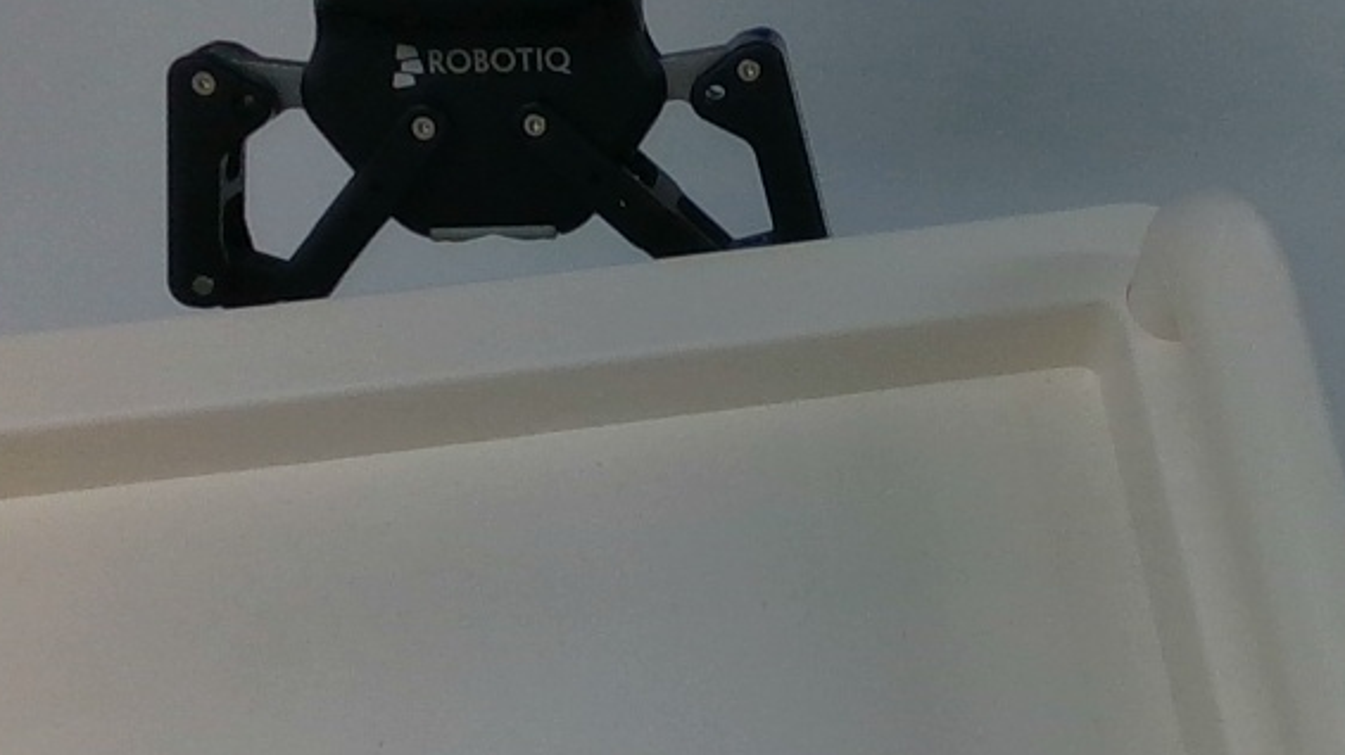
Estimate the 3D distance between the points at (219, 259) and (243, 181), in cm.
2.1
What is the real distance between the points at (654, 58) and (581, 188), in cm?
3.4
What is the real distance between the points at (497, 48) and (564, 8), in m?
0.024
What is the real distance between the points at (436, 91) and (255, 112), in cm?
4.4
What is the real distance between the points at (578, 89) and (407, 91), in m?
0.039
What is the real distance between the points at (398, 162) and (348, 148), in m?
0.015
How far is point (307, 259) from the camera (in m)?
0.496
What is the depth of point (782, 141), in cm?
48.8
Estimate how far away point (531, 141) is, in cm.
47.9
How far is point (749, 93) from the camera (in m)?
0.484
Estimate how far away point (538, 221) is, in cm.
50.0
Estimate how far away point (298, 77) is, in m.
0.488
